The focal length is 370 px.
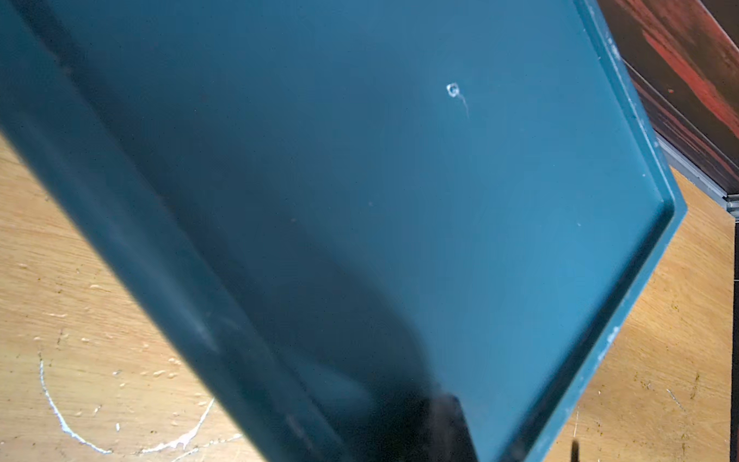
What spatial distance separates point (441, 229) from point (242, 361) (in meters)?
0.058

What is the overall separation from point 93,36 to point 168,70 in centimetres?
1.1

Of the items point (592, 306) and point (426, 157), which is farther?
point (592, 306)

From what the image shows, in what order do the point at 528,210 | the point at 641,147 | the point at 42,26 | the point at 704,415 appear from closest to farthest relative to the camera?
the point at 42,26 < the point at 528,210 < the point at 641,147 < the point at 704,415

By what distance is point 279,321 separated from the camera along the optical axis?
0.086 metres

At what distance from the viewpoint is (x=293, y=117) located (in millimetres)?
88

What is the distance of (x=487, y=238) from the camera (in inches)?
4.45

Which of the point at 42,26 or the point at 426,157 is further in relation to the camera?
the point at 426,157

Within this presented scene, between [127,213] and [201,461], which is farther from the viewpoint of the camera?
[201,461]

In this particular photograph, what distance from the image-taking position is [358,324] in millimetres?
94

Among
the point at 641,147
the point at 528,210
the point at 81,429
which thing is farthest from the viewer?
the point at 81,429

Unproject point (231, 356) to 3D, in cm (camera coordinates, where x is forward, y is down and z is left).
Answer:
(7.7, 2.2, 2.6)

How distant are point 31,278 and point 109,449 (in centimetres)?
11.0

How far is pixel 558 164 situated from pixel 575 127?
19mm

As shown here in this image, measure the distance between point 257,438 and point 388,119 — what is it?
0.075 metres

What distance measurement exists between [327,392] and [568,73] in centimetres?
13.5

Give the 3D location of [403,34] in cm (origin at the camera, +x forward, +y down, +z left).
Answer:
(10.3, -5.4, -1.0)

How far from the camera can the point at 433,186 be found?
0.106 m

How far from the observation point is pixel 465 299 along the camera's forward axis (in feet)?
0.354

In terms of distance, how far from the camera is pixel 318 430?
81 millimetres

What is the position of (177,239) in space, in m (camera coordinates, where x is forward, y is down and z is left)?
(0.074, 0.001, 0.035)

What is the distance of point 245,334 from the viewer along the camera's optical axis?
0.078 metres

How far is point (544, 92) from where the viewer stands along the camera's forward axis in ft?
0.415
